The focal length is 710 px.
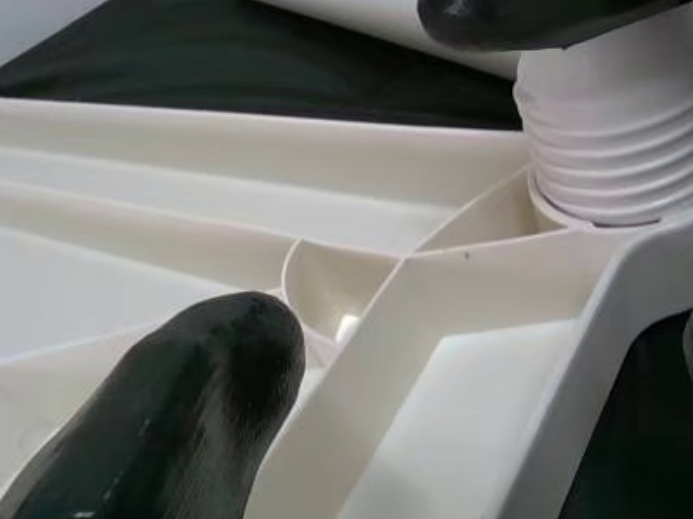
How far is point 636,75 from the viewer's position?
0.138m

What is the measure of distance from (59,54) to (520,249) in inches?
17.87

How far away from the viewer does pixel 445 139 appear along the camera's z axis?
0.687 ft

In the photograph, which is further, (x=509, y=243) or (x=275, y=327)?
(x=509, y=243)

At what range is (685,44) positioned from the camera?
5.30 inches

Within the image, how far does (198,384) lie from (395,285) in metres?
0.102

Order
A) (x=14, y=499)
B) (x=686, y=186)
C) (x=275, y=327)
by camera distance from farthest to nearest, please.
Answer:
(x=686, y=186)
(x=275, y=327)
(x=14, y=499)

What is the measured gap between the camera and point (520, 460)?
12.6 cm

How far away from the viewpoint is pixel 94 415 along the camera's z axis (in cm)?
7.0

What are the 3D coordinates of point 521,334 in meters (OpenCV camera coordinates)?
(0.044, 0.019, 0.174)

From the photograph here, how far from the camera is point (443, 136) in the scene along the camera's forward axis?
0.210 meters

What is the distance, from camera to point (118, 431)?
0.066 metres

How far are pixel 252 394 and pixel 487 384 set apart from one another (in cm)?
9.6

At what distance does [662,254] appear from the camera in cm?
15.2

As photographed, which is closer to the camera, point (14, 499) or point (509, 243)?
point (14, 499)

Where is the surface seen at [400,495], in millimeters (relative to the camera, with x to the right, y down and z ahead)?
(12, 53, 158)

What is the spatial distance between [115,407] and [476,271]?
0.113m

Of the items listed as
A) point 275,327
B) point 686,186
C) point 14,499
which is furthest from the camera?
point 686,186

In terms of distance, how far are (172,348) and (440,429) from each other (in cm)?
10.1

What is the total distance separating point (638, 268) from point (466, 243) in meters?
0.047

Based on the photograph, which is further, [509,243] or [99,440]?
[509,243]

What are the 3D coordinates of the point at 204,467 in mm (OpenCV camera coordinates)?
(-14, 21, 73)

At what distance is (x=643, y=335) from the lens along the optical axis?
0.168 metres
